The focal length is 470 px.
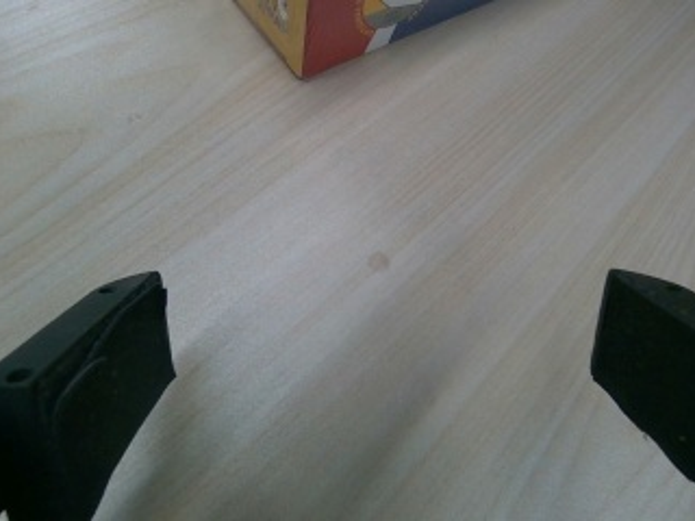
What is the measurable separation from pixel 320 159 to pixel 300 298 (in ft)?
0.15

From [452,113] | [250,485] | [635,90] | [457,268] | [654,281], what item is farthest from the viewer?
[635,90]

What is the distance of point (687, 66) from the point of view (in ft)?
0.65

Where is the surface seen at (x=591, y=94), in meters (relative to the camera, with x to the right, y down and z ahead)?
(0.093, -0.063, 0.180)

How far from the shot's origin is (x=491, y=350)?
0.434ft

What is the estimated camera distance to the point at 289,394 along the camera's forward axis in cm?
11.8

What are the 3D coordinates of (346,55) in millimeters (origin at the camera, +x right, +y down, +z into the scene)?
(0, -70, 161)

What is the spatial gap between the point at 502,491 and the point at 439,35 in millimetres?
155

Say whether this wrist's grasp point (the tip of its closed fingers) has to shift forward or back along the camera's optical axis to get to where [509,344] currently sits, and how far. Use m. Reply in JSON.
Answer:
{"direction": "forward", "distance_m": 0.020}

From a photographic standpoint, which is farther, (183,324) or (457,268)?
(457,268)

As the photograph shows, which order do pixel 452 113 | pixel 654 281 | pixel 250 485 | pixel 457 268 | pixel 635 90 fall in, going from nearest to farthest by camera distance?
pixel 654 281 → pixel 250 485 → pixel 457 268 → pixel 452 113 → pixel 635 90

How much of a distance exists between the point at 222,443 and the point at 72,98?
11.0cm

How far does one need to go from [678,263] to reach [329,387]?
12.3 cm

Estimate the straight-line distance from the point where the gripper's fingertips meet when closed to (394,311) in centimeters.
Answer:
2.0

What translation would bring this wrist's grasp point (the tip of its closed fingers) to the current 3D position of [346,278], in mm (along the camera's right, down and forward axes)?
(-7, -2, 19)

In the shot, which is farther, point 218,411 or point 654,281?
point 218,411

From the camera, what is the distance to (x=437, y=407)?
123mm

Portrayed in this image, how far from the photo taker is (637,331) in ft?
0.27

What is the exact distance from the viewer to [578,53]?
7.41 inches

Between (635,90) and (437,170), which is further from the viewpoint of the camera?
(635,90)

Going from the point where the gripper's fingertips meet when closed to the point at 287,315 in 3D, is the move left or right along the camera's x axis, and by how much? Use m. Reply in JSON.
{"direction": "left", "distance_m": 0.022}

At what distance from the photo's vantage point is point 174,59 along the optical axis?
15.2cm

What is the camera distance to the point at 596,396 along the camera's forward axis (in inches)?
5.22

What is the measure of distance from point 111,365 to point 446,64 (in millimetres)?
153

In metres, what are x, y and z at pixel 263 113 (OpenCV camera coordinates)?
(-0.027, -0.047, 0.150)

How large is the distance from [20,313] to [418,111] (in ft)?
0.43

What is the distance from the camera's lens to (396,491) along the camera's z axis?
0.372 ft
